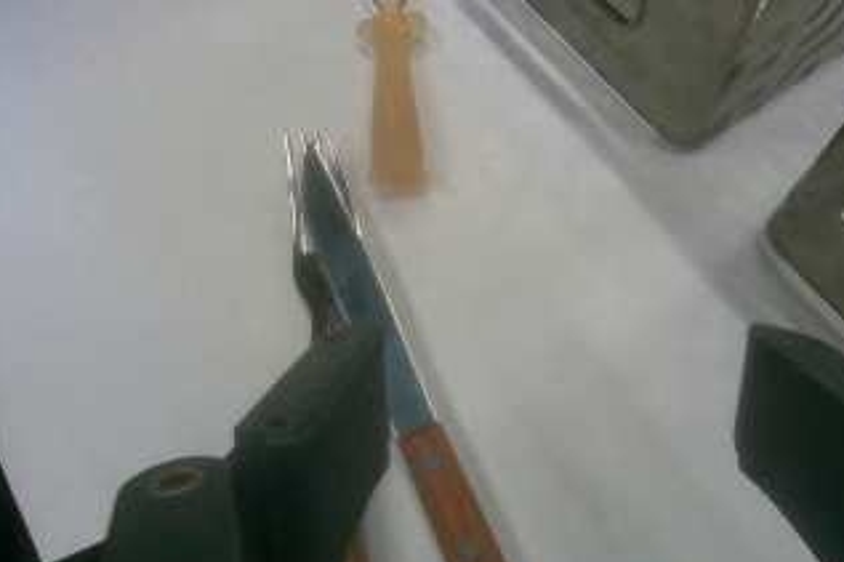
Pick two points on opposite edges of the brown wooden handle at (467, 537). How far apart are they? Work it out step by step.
Actual size ≈ 1.3 cm
Endpoints: (442, 549), (488, 528)
Size in the image = sqrt((488 - 442)^2 + (549 - 528)^2) = 51 px
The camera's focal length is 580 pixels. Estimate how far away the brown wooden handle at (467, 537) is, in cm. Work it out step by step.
Depth = focal length * actual size / size in the image = 580 * 1.3 / 51 = 14.8 cm
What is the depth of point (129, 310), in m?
0.195
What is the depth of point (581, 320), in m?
0.190
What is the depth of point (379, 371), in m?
0.096
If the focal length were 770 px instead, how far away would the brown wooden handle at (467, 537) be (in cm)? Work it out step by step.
Depth = focal length * actual size / size in the image = 770 * 1.3 / 51 = 19.6 cm
